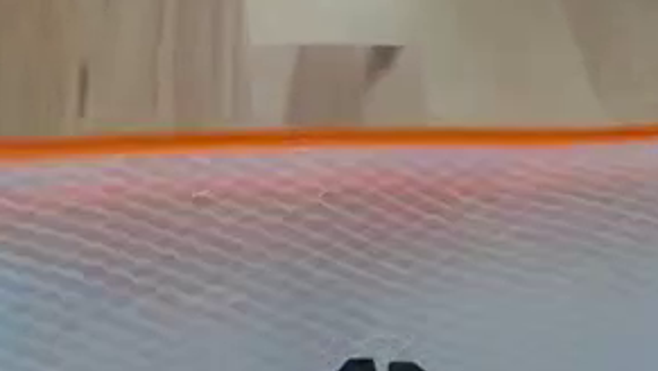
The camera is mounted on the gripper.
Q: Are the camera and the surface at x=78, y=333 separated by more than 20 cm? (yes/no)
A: No
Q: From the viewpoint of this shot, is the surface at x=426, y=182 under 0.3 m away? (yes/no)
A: Yes
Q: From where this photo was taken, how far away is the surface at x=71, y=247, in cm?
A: 13.2 cm
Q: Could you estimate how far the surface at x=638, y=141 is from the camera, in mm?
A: 158 mm
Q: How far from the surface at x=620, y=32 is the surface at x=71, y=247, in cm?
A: 15.1 cm
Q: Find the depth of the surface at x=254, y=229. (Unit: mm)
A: 138 mm
